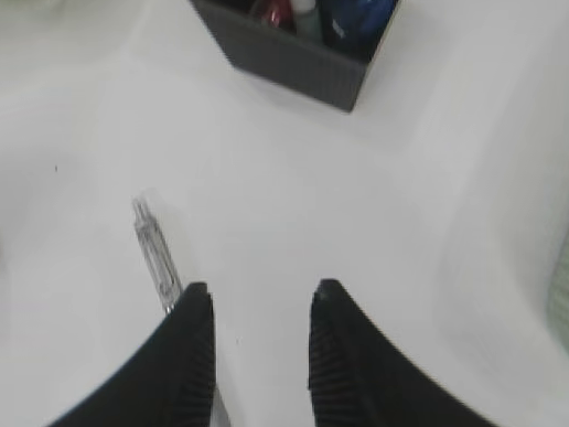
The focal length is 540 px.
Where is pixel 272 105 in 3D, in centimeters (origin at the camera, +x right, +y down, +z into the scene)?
(-0.6, -5.8, 28.8)

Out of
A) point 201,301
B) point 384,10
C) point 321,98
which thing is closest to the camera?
point 201,301

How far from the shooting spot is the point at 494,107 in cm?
28.1

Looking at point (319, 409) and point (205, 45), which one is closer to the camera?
point (319, 409)

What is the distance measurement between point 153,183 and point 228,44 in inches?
3.71

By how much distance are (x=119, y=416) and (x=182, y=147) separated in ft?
0.763

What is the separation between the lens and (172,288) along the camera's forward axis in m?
0.286

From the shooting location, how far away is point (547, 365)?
0.282 metres

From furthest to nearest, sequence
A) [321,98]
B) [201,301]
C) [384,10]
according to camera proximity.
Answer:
[321,98] → [384,10] → [201,301]

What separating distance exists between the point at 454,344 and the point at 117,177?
0.198 meters

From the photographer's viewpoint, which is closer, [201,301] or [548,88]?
[201,301]

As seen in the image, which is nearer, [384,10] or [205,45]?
[384,10]

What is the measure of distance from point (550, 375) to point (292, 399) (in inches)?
5.10

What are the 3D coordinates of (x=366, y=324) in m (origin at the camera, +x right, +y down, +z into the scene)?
(0.014, 0.019, 0.096)

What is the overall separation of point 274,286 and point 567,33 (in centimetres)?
19.9

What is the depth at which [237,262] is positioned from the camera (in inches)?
11.43

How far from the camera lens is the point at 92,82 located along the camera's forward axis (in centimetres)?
29.5

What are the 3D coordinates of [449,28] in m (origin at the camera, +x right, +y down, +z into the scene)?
(0.086, -0.097, 0.283)

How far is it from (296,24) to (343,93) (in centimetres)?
4.3

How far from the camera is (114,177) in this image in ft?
0.964

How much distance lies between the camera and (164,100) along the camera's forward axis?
0.959ft

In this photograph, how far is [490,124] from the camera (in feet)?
0.922

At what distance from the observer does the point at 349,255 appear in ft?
0.941
